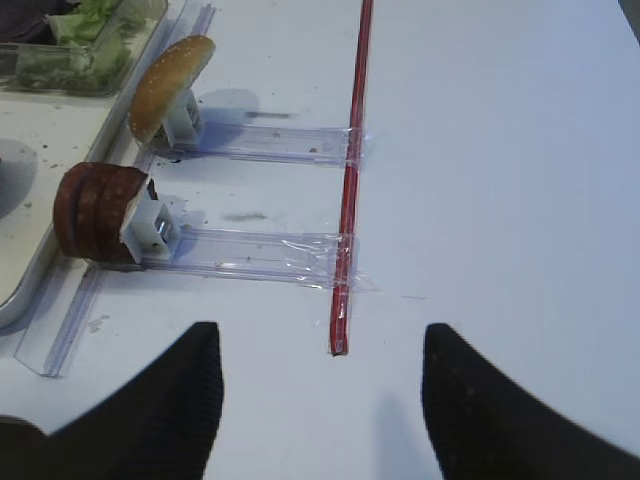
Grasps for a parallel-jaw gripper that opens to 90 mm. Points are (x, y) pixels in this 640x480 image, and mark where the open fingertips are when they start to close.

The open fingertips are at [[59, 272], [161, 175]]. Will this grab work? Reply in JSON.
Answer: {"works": true}

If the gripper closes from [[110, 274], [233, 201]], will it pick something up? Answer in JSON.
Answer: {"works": false, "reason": "slips"}

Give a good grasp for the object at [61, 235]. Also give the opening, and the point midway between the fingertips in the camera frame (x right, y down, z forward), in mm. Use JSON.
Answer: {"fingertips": [[42, 254], [176, 190]], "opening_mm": 89, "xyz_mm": [-135, -3, 317]}

